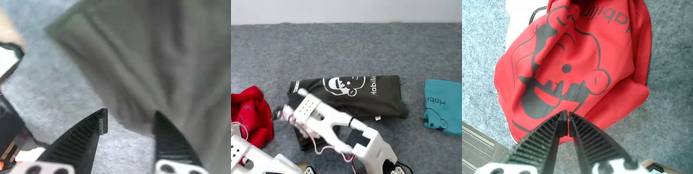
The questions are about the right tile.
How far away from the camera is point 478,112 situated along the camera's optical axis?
29.5cm

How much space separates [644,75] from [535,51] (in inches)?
5.54

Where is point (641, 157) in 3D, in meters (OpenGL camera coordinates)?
(0.088, -0.094, -0.220)

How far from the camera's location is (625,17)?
173 millimetres

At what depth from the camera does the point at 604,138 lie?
0.10 meters

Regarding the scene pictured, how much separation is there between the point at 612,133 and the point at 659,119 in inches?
2.55

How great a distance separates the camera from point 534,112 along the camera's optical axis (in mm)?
169

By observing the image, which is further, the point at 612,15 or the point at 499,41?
the point at 499,41

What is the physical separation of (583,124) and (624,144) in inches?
5.54

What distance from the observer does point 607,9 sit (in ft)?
0.59

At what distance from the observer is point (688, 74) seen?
8.02 inches

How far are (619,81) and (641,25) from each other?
76mm

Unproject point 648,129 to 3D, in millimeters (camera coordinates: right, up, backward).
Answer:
(95, -55, -218)

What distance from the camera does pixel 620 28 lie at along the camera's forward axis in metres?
0.17

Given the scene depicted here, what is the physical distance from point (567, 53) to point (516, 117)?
8.4cm

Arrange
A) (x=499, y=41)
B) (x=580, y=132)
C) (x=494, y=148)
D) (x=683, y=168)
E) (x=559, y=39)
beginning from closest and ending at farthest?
1. (x=580, y=132)
2. (x=559, y=39)
3. (x=683, y=168)
4. (x=499, y=41)
5. (x=494, y=148)

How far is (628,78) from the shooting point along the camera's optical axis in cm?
18.5

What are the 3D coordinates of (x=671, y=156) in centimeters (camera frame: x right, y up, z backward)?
(12.3, -8.9, -21.2)

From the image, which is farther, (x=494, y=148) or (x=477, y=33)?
(x=494, y=148)

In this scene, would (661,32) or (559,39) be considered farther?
(661,32)

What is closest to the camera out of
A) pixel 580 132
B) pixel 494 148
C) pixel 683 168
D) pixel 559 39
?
pixel 580 132

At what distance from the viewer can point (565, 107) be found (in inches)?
6.45

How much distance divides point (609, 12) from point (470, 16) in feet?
0.85
